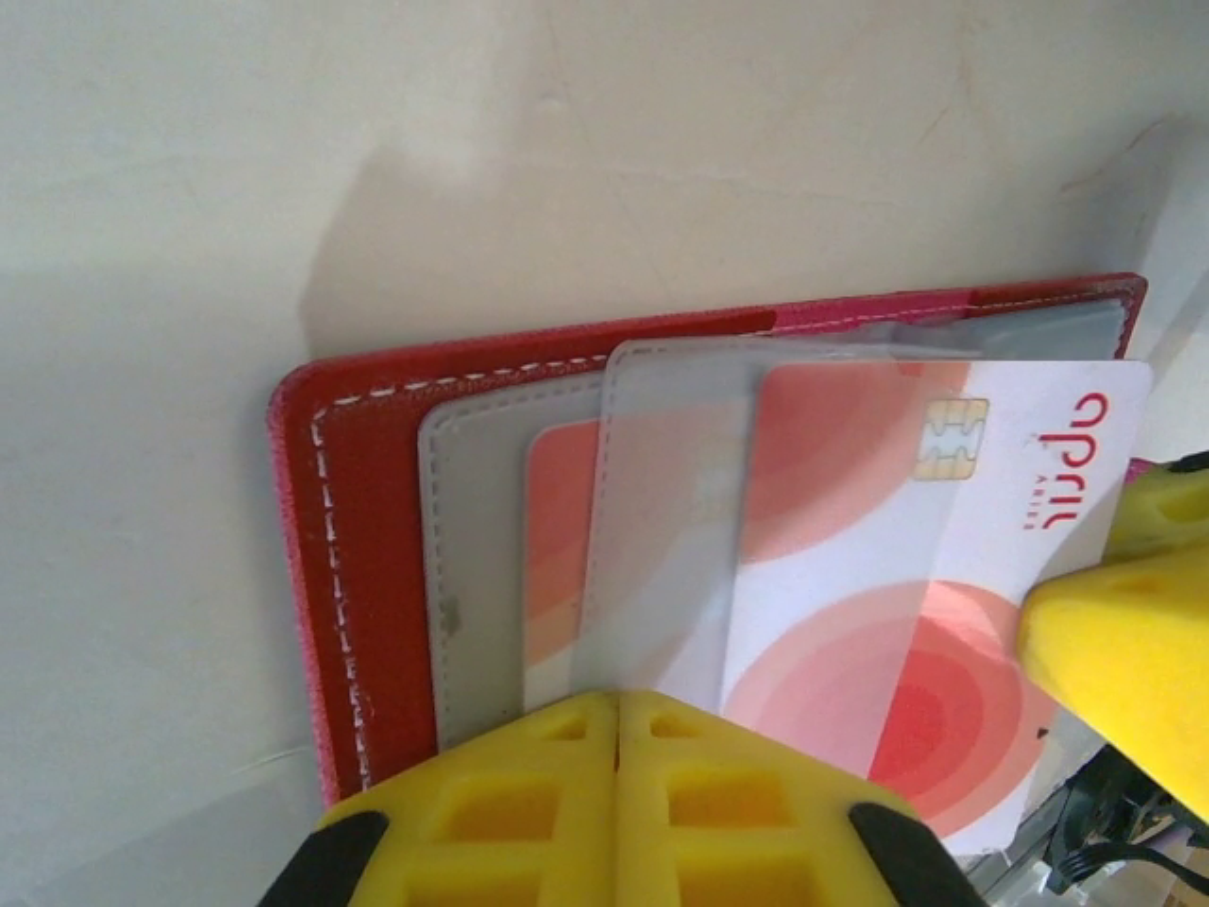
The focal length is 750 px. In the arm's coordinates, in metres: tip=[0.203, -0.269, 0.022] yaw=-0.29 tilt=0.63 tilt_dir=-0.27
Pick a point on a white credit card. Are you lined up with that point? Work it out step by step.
White credit card: at (907, 569)
Where the gripper would land if it went straight down: (583, 694)
Offset right in the image ~ 0.044 m
Offset up in the image ~ 0.010 m
Image right, in the arm's axes = (cos(yaw), sin(yaw)) = (cos(-0.29), sin(-0.29)) = (0.958, -0.286)
Image up, in the arm's axes = (-sin(yaw), cos(yaw)) = (0.286, 0.958)
Move = offset right * image right + offset up * image up = 0.044 * (0.958, -0.286) + 0.010 * (0.286, 0.958) = (0.045, -0.003) m
Goal = tip + move = (0.203, -0.269) + (0.045, -0.003) = (0.248, -0.272) m
Distance to move = sqrt(0.045**2 + (-0.003)**2) = 0.045 m
Lined up (within 0.02 m)? 0.045 >= 0.02, so no
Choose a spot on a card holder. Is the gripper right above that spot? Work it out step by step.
Card holder: at (361, 548)
Where the gripper would land if it went straight down: (583, 694)
Offset right in the image ~ -0.026 m
Offset up in the image ~ 0.035 m
Image right, in the arm's axes = (cos(yaw), sin(yaw)) = (cos(-0.29), sin(-0.29)) = (0.958, -0.286)
Image up, in the arm's axes = (-sin(yaw), cos(yaw)) = (0.286, 0.958)
Move = offset right * image right + offset up * image up = -0.026 * (0.958, -0.286) + 0.035 * (0.286, 0.958) = (-0.015, 0.041) m
Goal = tip + move = (0.203, -0.269) + (-0.015, 0.041) = (0.188, -0.228) m
Distance to move = sqrt((-0.015)**2 + 0.041**2) = 0.044 m
Lined up (within 0.02 m)? 0.044 >= 0.02, so no
